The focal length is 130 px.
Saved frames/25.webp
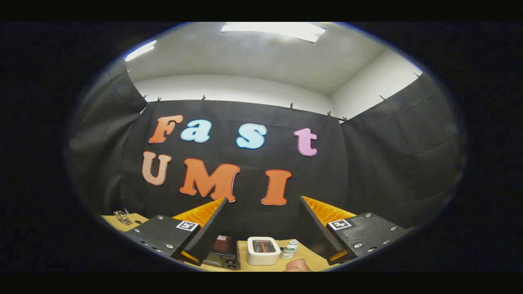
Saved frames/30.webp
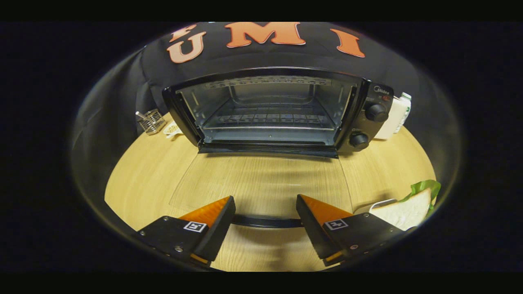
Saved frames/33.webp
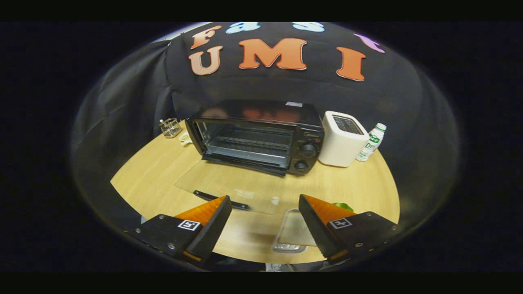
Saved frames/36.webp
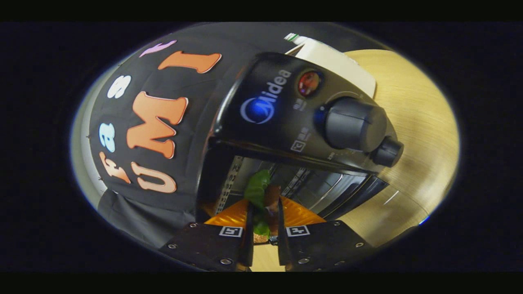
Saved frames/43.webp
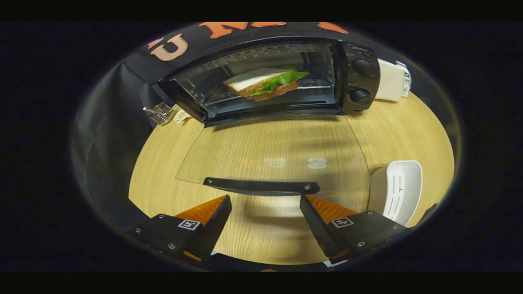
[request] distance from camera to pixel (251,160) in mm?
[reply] approximately 244 mm
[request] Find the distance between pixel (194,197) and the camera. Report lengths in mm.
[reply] approximately 250 mm
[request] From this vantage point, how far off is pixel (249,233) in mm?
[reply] approximately 177 mm
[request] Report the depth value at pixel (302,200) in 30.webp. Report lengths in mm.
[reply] approximately 137 mm
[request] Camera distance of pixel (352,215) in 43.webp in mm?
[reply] approximately 77 mm
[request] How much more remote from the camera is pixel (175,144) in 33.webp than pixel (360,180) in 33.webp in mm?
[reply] approximately 243 mm
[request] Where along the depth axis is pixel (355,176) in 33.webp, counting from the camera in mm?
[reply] approximately 370 mm
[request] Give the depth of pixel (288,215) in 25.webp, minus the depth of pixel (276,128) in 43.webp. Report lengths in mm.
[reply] 443 mm
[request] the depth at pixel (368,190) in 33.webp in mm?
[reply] approximately 315 mm
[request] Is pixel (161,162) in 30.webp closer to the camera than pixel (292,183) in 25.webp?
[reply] yes
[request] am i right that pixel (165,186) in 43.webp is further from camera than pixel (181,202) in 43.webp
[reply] yes
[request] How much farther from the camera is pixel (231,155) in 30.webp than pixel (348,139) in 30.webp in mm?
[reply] approximately 101 mm
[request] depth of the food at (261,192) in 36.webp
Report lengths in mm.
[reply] approximately 135 mm
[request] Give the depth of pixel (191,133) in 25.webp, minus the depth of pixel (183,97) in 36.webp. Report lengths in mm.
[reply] 403 mm
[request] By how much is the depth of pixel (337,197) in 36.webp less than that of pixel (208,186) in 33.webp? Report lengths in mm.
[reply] 217 mm
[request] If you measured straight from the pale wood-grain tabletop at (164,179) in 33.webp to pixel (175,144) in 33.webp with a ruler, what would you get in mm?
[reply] approximately 273 mm
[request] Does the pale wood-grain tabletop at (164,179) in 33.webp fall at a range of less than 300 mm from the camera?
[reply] no
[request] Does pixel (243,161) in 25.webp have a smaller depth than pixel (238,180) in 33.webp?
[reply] no
